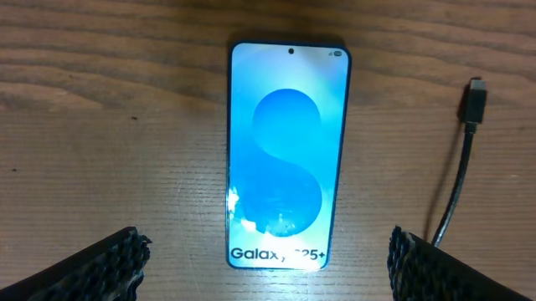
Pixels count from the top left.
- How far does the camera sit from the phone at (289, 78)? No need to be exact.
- Approximately 17 centimeters.
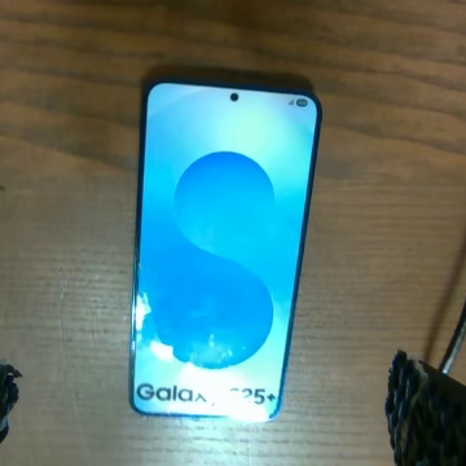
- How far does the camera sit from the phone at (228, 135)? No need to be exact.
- Approximately 18 centimeters.
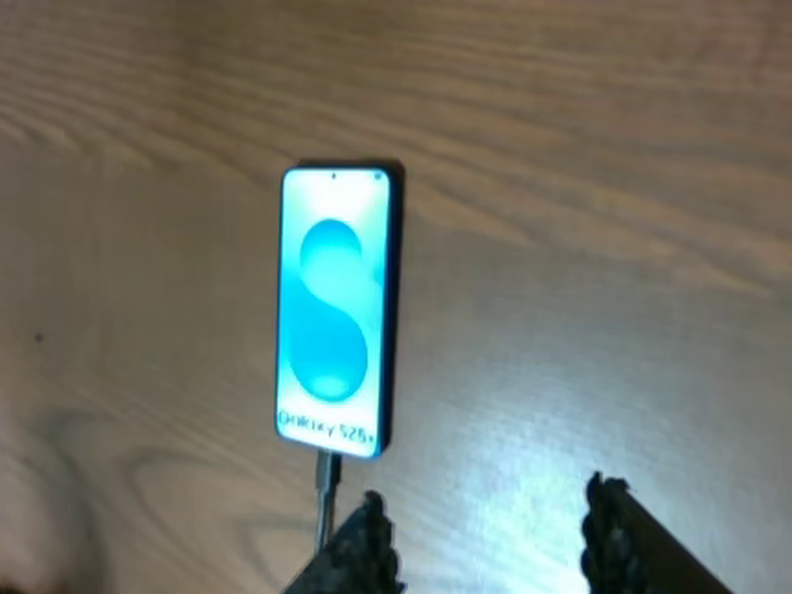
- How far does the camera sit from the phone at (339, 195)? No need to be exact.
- Approximately 32 centimeters.
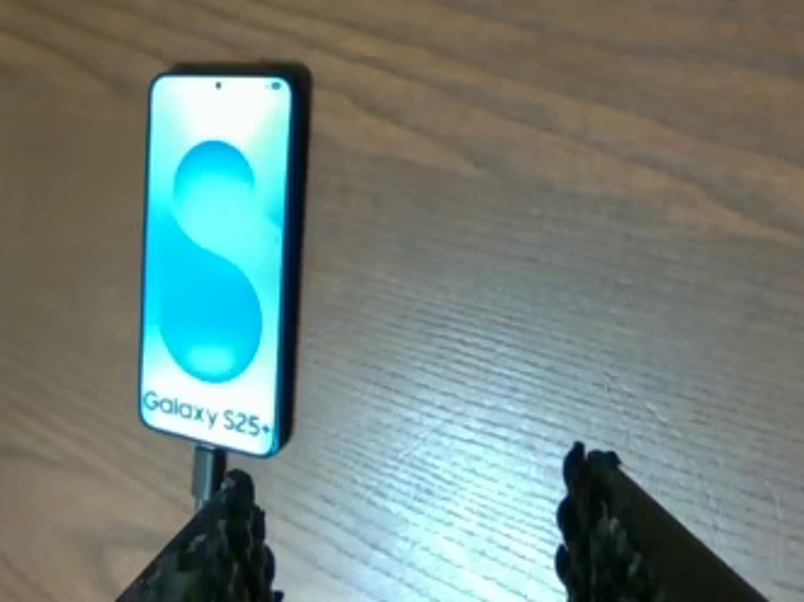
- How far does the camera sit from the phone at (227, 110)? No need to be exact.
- Approximately 32 centimeters.
